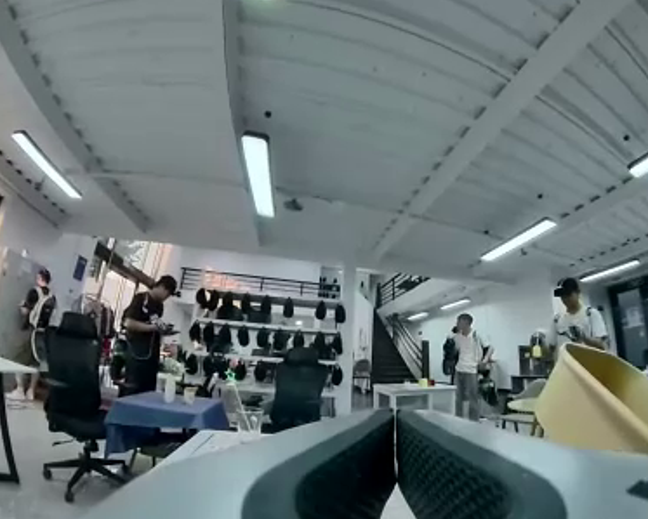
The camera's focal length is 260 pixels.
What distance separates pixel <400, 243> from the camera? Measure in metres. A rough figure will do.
4.23
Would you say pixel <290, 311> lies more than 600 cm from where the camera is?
no
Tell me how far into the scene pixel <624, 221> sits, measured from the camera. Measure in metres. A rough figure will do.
2.32
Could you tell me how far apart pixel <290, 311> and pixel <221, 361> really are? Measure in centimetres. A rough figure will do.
111
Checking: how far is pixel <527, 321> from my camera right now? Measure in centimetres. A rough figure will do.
415
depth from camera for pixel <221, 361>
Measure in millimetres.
3243
